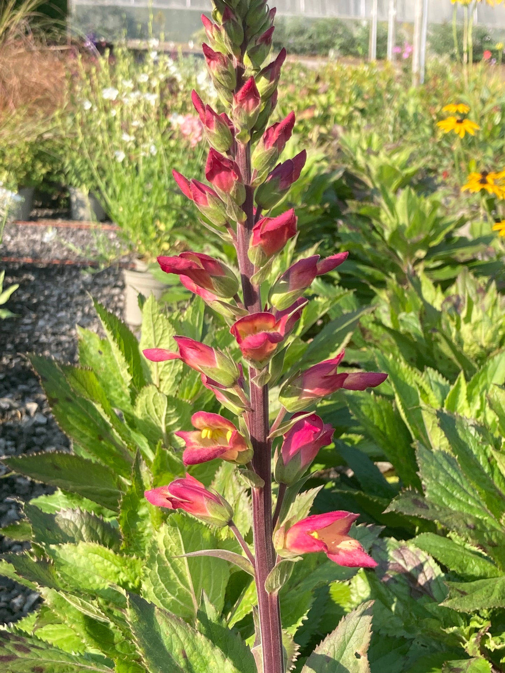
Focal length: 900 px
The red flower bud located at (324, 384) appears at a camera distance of 41.4 centimeters.
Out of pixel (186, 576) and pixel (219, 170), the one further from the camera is pixel (186, 576).
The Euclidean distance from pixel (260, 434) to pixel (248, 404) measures 1.5 centimeters.
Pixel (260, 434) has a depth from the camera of 42.2 centimeters.
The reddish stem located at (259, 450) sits 42.2 centimeters from the camera.
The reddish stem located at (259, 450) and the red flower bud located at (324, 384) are 4.4 centimeters apart.
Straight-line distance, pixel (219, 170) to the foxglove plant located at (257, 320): 7.8 centimeters.
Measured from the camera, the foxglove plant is 40.4 centimeters away.
